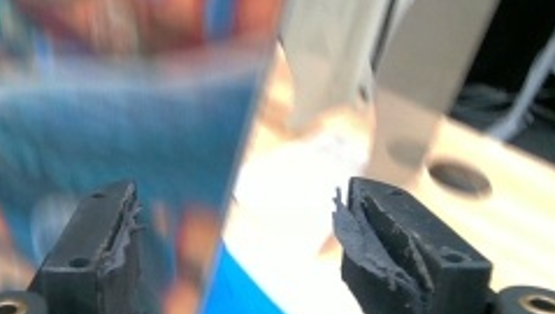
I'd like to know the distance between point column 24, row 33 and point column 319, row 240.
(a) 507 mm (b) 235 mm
b

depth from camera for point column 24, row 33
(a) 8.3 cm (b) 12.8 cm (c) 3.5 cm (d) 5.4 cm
b

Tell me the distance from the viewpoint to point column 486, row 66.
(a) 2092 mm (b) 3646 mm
a

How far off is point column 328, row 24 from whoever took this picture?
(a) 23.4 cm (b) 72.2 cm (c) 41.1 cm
c

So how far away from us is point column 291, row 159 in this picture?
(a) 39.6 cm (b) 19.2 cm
a

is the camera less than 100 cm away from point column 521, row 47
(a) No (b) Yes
a

